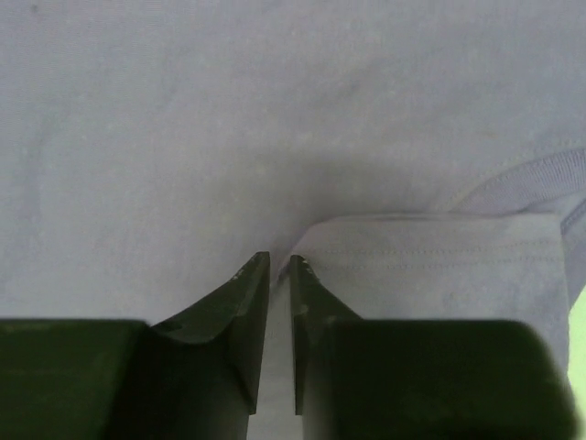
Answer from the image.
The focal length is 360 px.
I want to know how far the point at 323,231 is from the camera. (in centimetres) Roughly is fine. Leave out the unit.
15
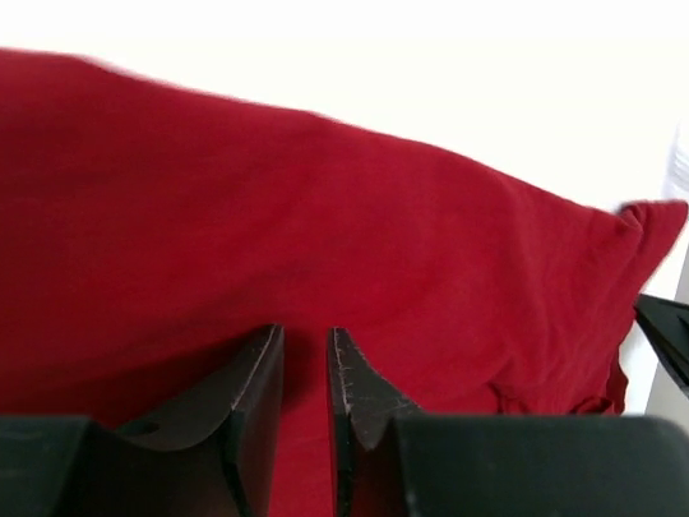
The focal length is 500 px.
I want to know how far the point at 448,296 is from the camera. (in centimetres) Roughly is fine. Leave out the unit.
21
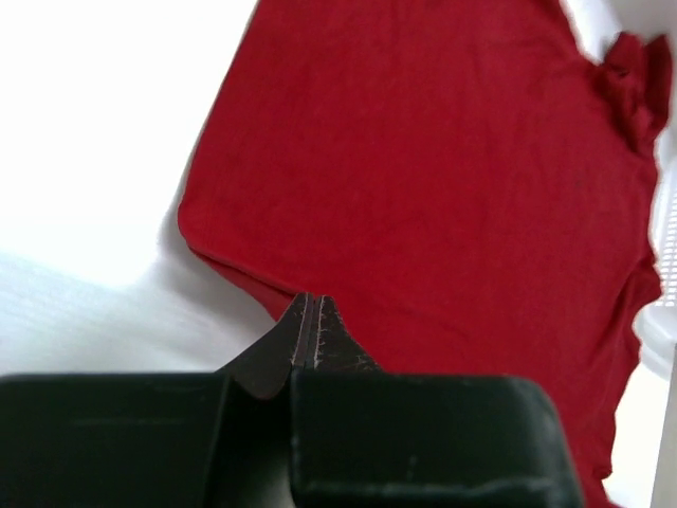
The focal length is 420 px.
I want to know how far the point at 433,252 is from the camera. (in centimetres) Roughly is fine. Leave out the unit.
34
